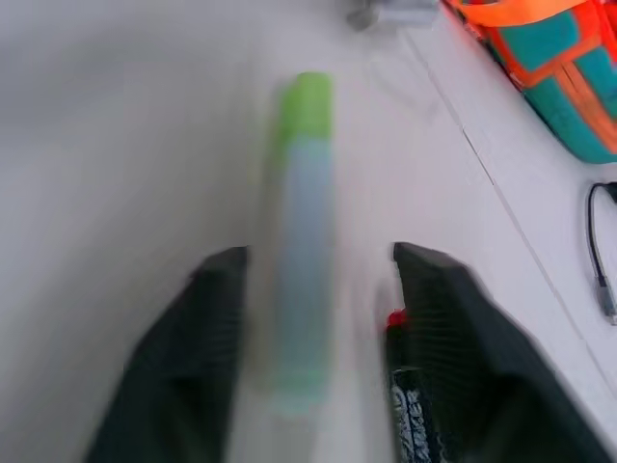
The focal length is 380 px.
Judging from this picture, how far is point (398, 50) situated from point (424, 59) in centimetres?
2.9

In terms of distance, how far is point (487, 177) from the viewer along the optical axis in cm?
24.3

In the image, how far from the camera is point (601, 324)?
238 mm

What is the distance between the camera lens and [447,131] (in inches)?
9.51

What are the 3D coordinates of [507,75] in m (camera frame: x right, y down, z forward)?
(0.200, -0.153, 0.370)

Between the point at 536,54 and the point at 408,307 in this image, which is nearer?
the point at 408,307

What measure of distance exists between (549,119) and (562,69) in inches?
1.82

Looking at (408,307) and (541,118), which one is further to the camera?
(541,118)

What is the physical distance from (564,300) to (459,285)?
20.0cm

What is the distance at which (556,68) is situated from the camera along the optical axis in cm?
35.2

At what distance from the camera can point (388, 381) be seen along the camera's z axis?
4.60 inches

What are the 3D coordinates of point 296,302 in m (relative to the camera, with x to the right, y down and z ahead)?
(-0.002, 0.019, 0.104)

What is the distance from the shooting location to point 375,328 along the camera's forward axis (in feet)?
0.408

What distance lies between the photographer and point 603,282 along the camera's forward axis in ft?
0.875

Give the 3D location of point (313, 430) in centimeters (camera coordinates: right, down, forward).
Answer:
(0.3, 5.2, 10.0)

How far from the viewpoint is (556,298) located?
0.220 metres

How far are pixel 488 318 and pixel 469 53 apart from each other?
0.340 m

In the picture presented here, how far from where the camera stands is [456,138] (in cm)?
24.4

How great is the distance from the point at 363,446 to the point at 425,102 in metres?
0.206
